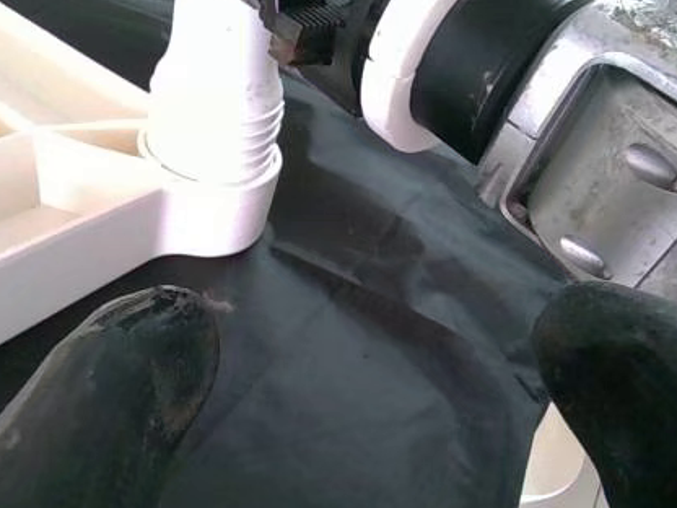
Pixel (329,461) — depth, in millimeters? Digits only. 215
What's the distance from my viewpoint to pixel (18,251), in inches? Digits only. 7.7
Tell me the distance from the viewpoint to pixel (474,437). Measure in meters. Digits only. 0.242
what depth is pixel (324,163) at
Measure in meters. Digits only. 0.343
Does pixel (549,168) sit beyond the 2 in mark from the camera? yes
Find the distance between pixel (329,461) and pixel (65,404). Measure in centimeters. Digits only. 16.1
